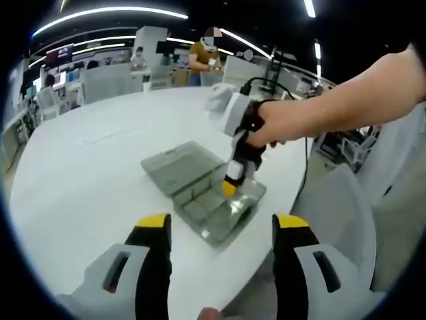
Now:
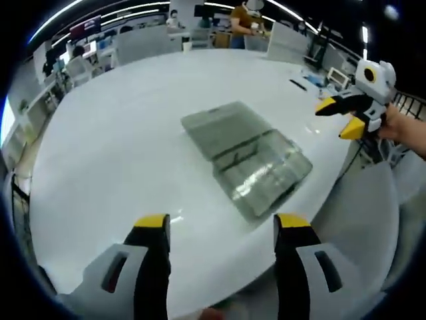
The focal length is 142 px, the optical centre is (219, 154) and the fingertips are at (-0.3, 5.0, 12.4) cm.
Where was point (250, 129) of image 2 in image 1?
[203, 166]
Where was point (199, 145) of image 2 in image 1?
[159, 184]
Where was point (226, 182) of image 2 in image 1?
[187, 215]
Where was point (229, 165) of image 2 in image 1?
[188, 200]
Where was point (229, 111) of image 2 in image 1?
[184, 151]
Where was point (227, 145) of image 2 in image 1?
[184, 182]
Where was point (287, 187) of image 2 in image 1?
[243, 210]
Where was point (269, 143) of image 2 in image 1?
[222, 176]
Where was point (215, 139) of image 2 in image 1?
[173, 178]
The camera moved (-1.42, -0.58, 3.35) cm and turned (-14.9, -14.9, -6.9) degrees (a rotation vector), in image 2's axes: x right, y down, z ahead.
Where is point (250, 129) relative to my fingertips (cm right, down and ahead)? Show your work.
Match in image 1: (203, 166)
Lens distortion: small
Without the rotation = (203, 166) rotated by (14.9, 14.9, 6.9) degrees = (241, 129)
Shift in x = 241 − 250 = -9 px, too small to triangulate
Depth by eye ≈ 30.0 cm
Right of the camera ≈ 6.8 cm
Down from the camera ≈ -5.4 cm
Offset = (right, down, depth) − fingertips = (6.8, -5.4, 30.0) − (-0.3, 5.0, 12.4) = (7.1, -10.4, 17.6) cm
Between the fingers? no
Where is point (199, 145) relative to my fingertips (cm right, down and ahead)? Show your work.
Match in image 1: (159, 184)
Lens distortion: small
Without the rotation = (159, 184) rotated by (14.9, 14.9, 6.9) degrees = (199, 141)
Shift in y = 141 − 145 = -4 px, too small to triangulate
Depth by eye ≈ 25.2 cm
Right of the camera = (x − centre x) × depth ÷ focal length = (199 − 219) × 25.2 ÷ 142 = -3.5 cm
Down from the camera = (y − centre y) × depth ÷ focal length = (145 − 154) × 25.2 ÷ 142 = -1.6 cm
Offset = (right, down, depth) − fingertips = (-3.5, -1.6, 25.2) − (-0.3, 5.0, 12.4) = (-3.2, -6.6, 12.8) cm
Between the fingers? no
